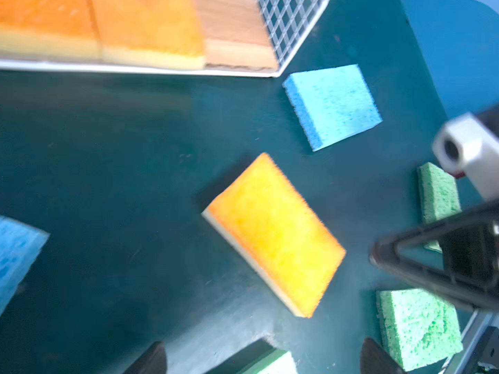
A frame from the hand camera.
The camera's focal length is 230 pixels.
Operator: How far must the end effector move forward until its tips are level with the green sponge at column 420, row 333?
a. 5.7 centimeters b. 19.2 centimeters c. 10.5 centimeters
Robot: c. 10.5 centimeters
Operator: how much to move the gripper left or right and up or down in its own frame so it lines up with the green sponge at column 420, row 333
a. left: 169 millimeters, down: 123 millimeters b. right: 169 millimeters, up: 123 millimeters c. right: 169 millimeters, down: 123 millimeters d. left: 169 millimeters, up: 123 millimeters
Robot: c. right: 169 millimeters, down: 123 millimeters
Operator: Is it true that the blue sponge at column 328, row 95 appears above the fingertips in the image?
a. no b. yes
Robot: b. yes
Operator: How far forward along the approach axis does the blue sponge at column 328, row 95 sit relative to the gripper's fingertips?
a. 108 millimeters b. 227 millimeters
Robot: b. 227 millimeters
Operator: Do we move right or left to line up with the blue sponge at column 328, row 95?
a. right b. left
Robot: a. right
